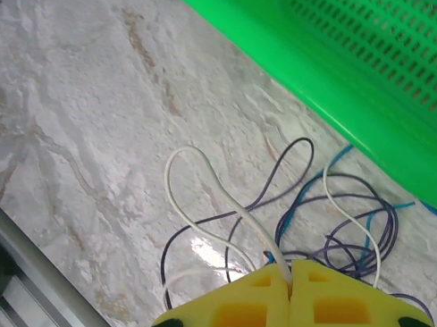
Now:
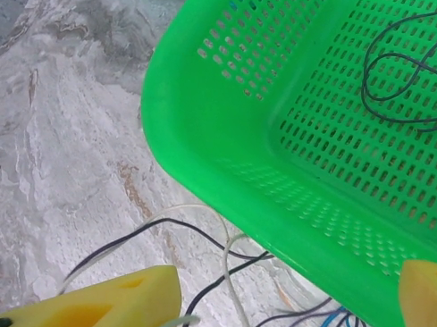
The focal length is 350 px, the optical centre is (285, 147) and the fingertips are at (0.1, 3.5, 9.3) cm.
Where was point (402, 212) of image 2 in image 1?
[399, 86]
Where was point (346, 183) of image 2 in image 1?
[349, 52]
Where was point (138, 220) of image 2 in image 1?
[140, 68]
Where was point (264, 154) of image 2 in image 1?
[273, 13]
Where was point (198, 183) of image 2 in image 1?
[205, 2]
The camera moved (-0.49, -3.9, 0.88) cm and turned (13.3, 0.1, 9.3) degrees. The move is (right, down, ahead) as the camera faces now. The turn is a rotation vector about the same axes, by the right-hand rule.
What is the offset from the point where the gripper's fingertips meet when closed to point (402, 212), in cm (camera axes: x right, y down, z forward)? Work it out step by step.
Same point in image 1: (399, 86)
Lens distortion: small
With the camera's turn undone = (399, 86) rotated by (-13.3, -0.1, -9.3) degrees = (392, 150)
Shift in y = 150 - 212 = -62 px
Pixels from centre = 150 - 147 = 3 px
Depth = (focal length * move down - pixels from centre * move ahead) / shift = (350 * (-3.9) - 3 * 0.88) / (-62) = (-1365 - 2.64) / (-62) = -1367.64 / (-62) = 22.1 cm
Right of the camera = (x - centre x) * depth / focal length = (402 - 285) * 22.1 / 350 = 7.4 cm
Down from the camera = (y - centre y) * depth / focal length = (212 - 147) * 22.1 / 350 = 4.1 cm
From the fingertips = (right, down, depth) - fingertips = (7.4, 4.1, 22.1) - (0.1, 3.5, 9.3) = (7.3, 0.6, 12.8) cm
Between the fingers? no
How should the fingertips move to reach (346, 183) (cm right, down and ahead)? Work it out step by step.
Same point in image 1: (349, 52)
Lens distortion: small
With the camera's turn undone = (349, 52) rotated by (-13.3, -0.1, -9.3) degrees = (337, 127)
Shift in y = 127 - 183 = -56 px
Pixels from centre = 127 - 147 = -20 px
Depth = (focal length * move down - pixels from centre * move ahead) / shift = (350 * (-3.9) - (-20) * 0.88) / (-56) = (-1365 - (-17.6)) / (-56) = -1347.4 / (-56) = 24.1 cm
Right of the camera = (x - centre x) * depth / focal length = (346 - 285) * 24.1 / 350 = 4.2 cm
Down from the camera = (y - centre y) * depth / focal length = (183 - 147) * 24.1 / 350 = 2.5 cm
From the fingertips = (right, down, depth) - fingertips = (4.2, 2.5, 24.1) - (0.1, 3.5, 9.3) = (4.1, -1.0, 14.8) cm
Between the fingers? no
